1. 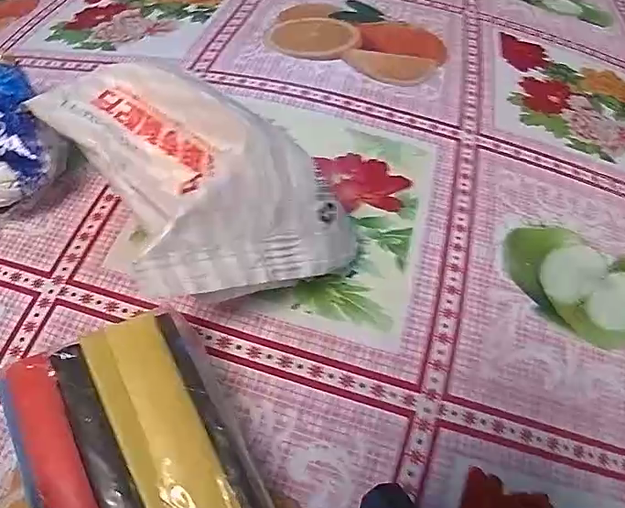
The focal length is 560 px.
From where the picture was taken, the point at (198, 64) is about 25.5 cm away.
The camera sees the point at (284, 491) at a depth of 13.8 cm.
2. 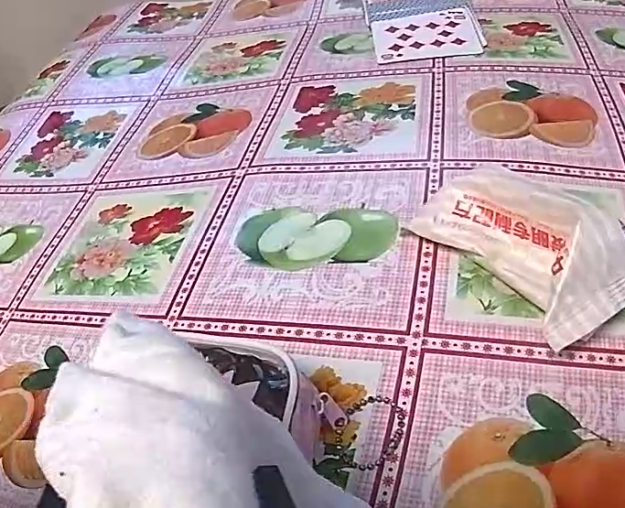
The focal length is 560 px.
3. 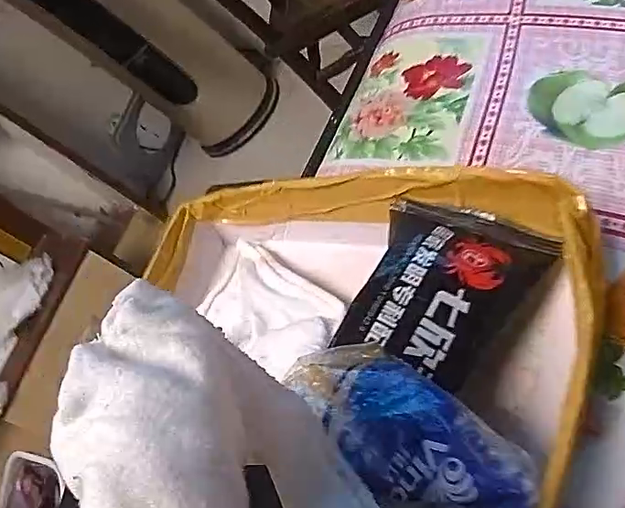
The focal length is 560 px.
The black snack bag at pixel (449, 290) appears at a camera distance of 20.1 cm.
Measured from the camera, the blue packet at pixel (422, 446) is 14.9 cm away.
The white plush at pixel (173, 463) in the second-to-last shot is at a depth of 9.9 cm.
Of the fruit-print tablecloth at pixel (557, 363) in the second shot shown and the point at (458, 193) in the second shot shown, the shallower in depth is the fruit-print tablecloth at pixel (557, 363) in the second shot shown.
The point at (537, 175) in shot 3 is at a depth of 20.0 cm.
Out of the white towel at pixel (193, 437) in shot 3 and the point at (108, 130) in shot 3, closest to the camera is the white towel at pixel (193, 437) in shot 3.
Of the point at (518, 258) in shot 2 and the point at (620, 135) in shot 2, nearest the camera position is the point at (518, 258) in shot 2.
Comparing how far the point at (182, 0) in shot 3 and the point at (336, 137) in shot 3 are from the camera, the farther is the point at (182, 0) in shot 3.
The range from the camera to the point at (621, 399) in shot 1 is 16.1 cm.
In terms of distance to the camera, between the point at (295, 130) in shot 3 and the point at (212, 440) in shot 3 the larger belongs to the point at (295, 130) in shot 3.
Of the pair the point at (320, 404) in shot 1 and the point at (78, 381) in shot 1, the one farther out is the point at (320, 404) in shot 1.
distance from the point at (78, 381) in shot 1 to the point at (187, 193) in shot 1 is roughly 5.7 cm
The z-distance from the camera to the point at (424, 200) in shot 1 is 20.7 cm.
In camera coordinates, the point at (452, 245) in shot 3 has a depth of 21.3 cm.
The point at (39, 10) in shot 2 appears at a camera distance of 140.3 cm.
